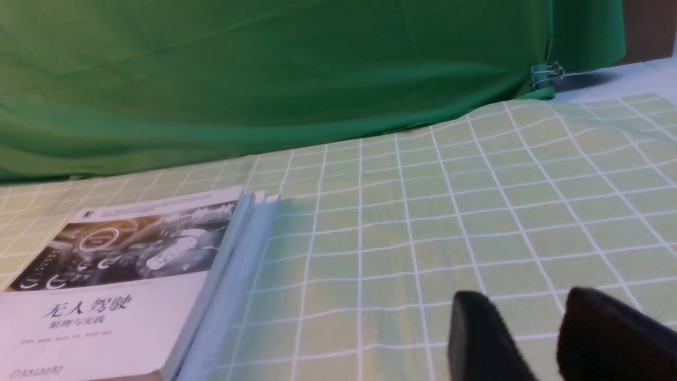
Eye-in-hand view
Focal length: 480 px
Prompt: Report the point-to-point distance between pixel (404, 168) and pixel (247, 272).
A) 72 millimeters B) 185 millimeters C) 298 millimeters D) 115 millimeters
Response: B)

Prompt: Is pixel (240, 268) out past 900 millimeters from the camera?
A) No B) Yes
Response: A)

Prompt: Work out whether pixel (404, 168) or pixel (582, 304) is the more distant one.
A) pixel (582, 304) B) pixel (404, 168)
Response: B)

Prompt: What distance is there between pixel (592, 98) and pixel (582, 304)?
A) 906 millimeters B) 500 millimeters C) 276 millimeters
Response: B)

